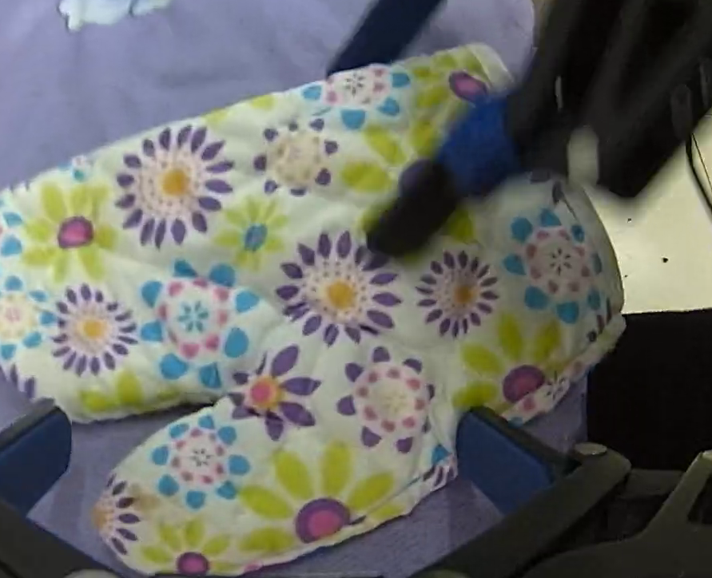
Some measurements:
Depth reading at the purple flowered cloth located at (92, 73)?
0.230 m

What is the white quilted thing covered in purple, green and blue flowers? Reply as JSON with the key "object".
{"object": "oven mitt"}

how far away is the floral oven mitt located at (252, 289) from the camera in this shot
0.160 m

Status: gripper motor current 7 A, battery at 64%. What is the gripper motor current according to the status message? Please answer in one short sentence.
The gripper motor current is 7 A.

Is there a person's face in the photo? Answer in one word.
No

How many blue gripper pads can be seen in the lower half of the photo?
There are two blue gripper pads in the lower half of the photo.

